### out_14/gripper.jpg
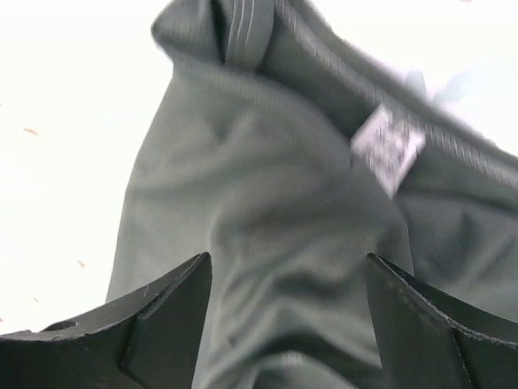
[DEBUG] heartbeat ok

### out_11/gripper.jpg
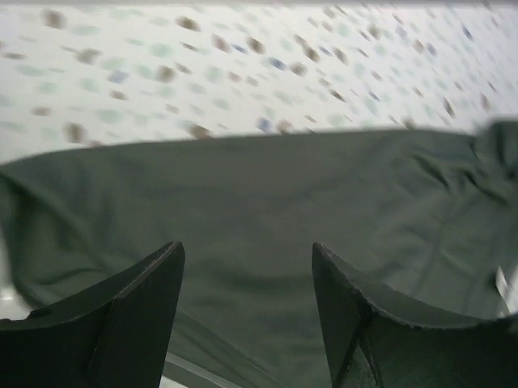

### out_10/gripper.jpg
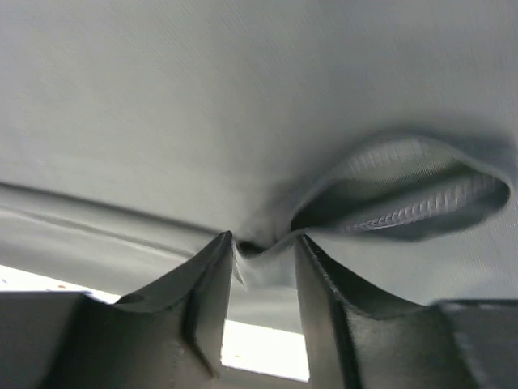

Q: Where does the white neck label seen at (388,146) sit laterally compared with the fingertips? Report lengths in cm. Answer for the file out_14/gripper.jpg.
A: My estimate is 3.8 centimeters to the right.
